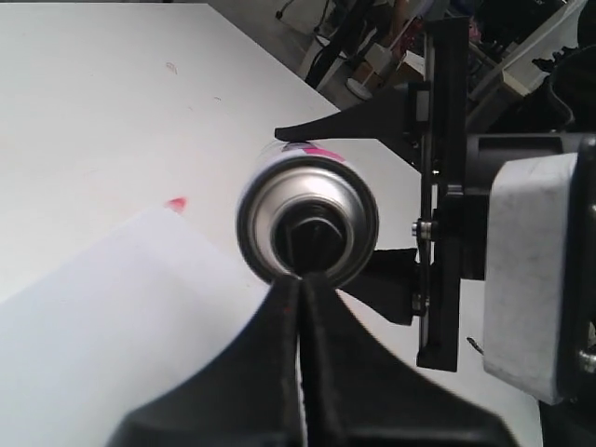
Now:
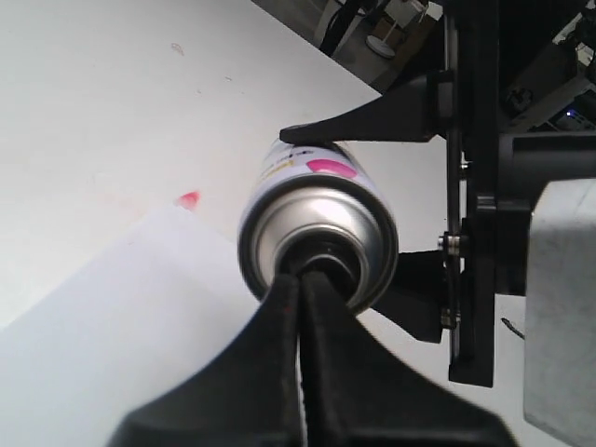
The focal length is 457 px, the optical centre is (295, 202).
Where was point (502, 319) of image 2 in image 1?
[468, 339]
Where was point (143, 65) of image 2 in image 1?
[138, 79]
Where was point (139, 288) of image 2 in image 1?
[126, 279]
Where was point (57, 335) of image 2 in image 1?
[46, 316]
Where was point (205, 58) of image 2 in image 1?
[197, 78]
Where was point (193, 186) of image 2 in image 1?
[179, 193]
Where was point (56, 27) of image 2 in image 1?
[57, 37]
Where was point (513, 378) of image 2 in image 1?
[477, 393]
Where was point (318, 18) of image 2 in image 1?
[302, 58]
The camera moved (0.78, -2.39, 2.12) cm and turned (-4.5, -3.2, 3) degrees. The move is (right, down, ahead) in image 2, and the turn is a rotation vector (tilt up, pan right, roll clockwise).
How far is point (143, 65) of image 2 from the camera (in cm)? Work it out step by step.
Match in image 1: (138, 79)
Lens distortion: small
Corrected for the turn = (138, 79) rotated by (4.5, 3.2, -3) degrees = (156, 50)
Shift in y = 50 - 65 = -15 px
Pixels from centre = 50 - 202 = -152 px
Depth = (focal length * move down - pixels from centre * move ahead) / shift = (457 * (-2.39) - (-152) * 2.12) / (-15) = (-1092.23 - (-322.24)) / (-15) = -769.99 / (-15) = 51.3 cm
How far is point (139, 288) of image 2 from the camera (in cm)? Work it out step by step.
Match in image 1: (126, 279)
Lens distortion: small
Corrected for the turn = (126, 279) rotated by (4.5, 3.2, -3) degrees = (159, 249)
Shift in y = 249 - 288 = -39 px
Pixels from centre = 249 - 202 = 47 px
Depth = (focal length * move down - pixels from centre * move ahead) / shift = (457 * (-2.39) - 47 * 2.12) / (-39) = (-1092.23 - 99.64) / (-39) = -1191.87 / (-39) = 30.6 cm
